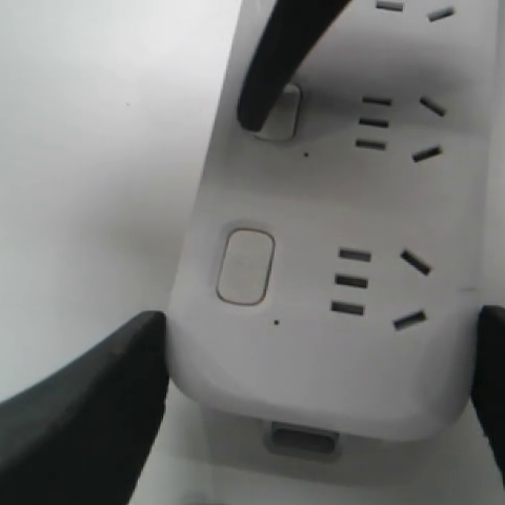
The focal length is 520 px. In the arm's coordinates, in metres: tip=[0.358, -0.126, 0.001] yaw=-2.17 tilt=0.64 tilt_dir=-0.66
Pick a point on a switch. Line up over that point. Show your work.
Switch: pixel (284, 118)
Spot straight below the gripper: (318, 369)
Offset right in the picture ≈ -0.010 m
Offset up in the picture ≈ 0.061 m
Picture right, in the arm's axes = (cos(yaw), sin(yaw)) = (cos(-2.17), sin(-2.17)) = (-0.564, -0.826)
Picture up, in the arm's axes = (-sin(yaw), cos(yaw)) = (0.826, -0.564)
Move = offset right × picture right + offset up × picture up = -0.010 × (-0.564, -0.826) + 0.061 × (0.826, -0.564) = (0.056, -0.026) m
Target = tip + move = (0.358, -0.126) + (0.056, -0.026) = (0.414, -0.152) m
Length of the move = √(0.056² + (-0.026)²) = 0.062 m
Lined up before the move (within 0.02 m)? 0.062 ≥ 0.02, so no
